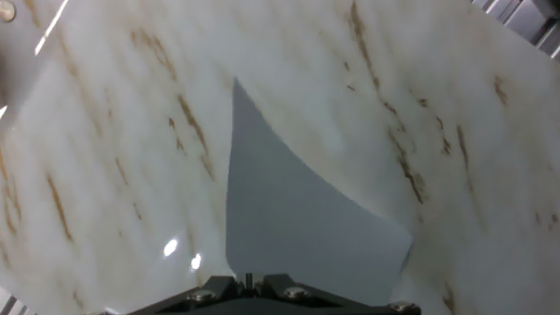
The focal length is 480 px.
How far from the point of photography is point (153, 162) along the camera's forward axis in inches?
22.55

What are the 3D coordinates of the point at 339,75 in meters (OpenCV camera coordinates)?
(0.064, -0.089, 0.531)

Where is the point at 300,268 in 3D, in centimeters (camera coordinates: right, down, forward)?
(2.3, 12.8, 56.6)

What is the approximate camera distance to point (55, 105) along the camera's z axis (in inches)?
22.69

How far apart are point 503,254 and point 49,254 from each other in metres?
0.538

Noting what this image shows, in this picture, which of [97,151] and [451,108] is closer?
[451,108]

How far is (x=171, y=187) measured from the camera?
575mm

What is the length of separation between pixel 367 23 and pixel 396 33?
32 mm

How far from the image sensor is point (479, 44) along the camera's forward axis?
1.674 feet

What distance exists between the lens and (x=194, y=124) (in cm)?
55.9

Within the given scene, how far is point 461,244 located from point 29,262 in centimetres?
52.6

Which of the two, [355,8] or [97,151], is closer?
[355,8]

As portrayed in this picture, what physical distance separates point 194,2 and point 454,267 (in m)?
0.412

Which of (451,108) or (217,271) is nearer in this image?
(451,108)

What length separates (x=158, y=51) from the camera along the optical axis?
550 mm

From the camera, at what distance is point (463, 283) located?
55.2cm

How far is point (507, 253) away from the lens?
542mm

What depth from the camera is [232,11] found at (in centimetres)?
53.3

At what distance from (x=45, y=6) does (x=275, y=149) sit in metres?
0.318

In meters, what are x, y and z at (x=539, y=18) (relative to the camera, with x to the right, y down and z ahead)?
(0.261, -0.140, 0.502)

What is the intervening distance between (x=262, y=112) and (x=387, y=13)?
0.169 m
